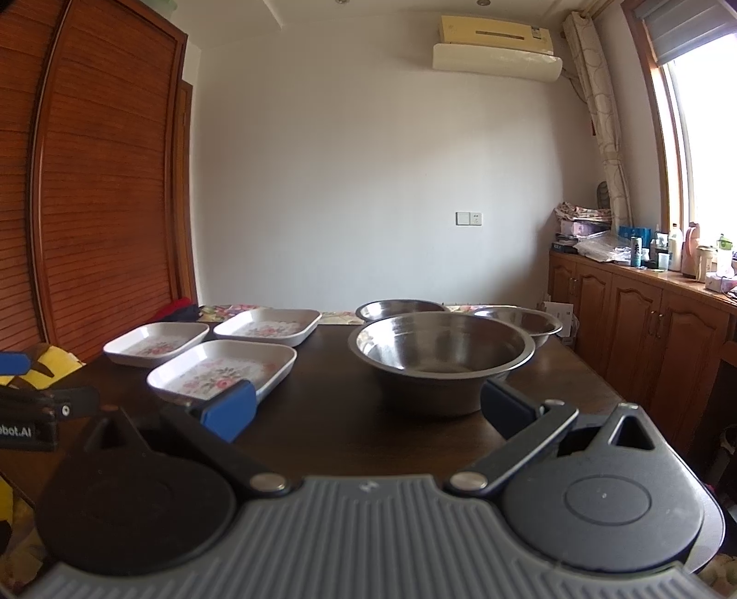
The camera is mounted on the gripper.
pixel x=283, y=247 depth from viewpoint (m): 2.26
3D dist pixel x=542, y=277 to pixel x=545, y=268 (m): 0.07
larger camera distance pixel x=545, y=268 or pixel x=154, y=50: pixel x=545, y=268
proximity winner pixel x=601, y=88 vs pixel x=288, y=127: pixel x=601, y=88
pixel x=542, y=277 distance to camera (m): 2.17
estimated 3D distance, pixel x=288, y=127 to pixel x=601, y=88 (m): 2.11
